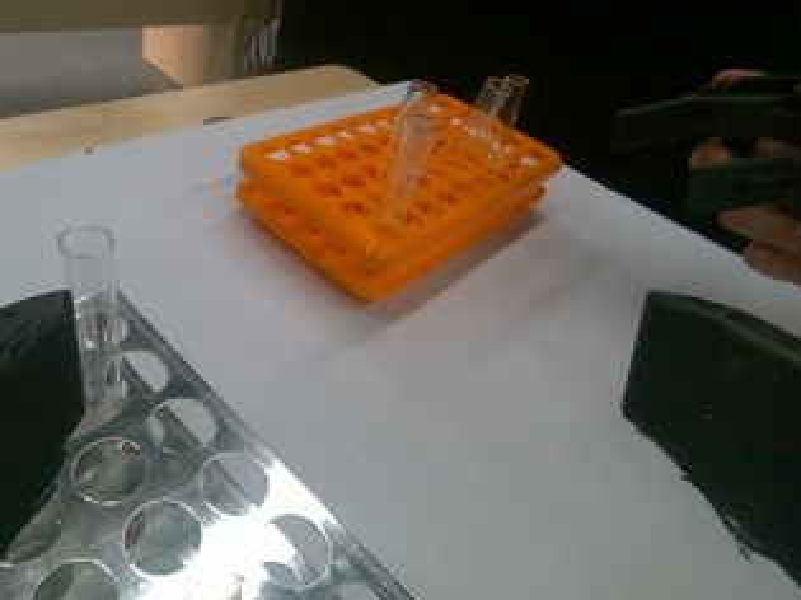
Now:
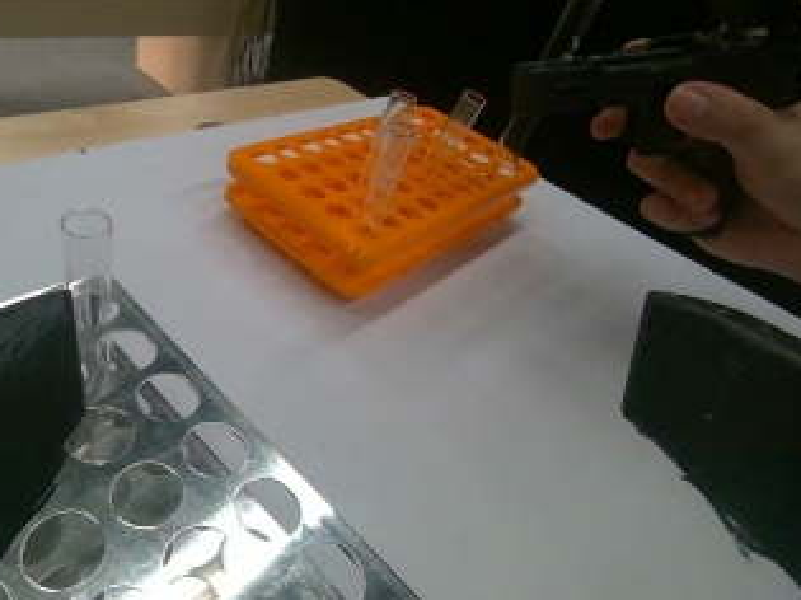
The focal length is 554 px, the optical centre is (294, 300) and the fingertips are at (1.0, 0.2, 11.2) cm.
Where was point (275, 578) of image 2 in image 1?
out of view
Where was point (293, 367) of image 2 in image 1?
[312, 375]
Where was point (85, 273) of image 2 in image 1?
[88, 291]
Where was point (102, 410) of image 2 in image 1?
[113, 441]
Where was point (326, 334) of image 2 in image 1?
[345, 339]
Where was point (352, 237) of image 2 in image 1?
[370, 237]
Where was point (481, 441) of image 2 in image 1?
[509, 449]
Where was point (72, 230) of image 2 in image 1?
[71, 248]
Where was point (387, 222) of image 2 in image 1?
[407, 219]
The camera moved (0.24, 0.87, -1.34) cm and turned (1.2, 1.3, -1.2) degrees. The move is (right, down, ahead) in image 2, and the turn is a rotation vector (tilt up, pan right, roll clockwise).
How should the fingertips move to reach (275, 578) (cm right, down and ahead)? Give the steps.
In image 1: out of view, so can't triangulate
Depth ~ 13.7 cm
Right of the camera = (x - centre x) * depth / focal length = (275 - 294) * 13.7 / 554 = -0.5 cm
Down from the camera = (y - centre y) * depth / focal length = (578 - 300) * 13.7 / 554 = 6.9 cm
Offset = (right, down, depth) - fingertips = (-0.5, 6.9, 13.7) - (1.0, 0.2, 11.2) = (-1.5, 6.7, 2.5) cm
Would closing now pinch that exact spot? no
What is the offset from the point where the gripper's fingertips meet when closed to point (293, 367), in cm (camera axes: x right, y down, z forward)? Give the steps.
In image 1: (312, 375)
Lens distortion: small
Without the rotation = (312, 375) rotated by (-1.2, -1.3, 1.2) degrees = (298, 387)
Parallax in y = 387 - 367 = 20 px
Pixels from centre = 387 - 300 = 87 px
Depth = (focal length * move down - pixels from centre * move ahead) / parallax = (554 * 0.87 - 87 * (-1.34)) / 20 = (481.98 - (-116.58)) / 20 = 598.56 / 20 = 29.9 cm
Right of the camera = (x - centre x) * depth / focal length = (293 - 294) * 29.9 / 554 = -0.1 cm
Down from the camera = (y - centre y) * depth / focal length = (367 - 300) * 29.9 / 554 = 3.6 cm
Offset = (right, down, depth) - fingertips = (-0.1, 3.6, 29.9) - (1.0, 0.2, 11.2) = (-1.1, 3.4, 18.7) cm
Would closing now pinch that exact spot? no
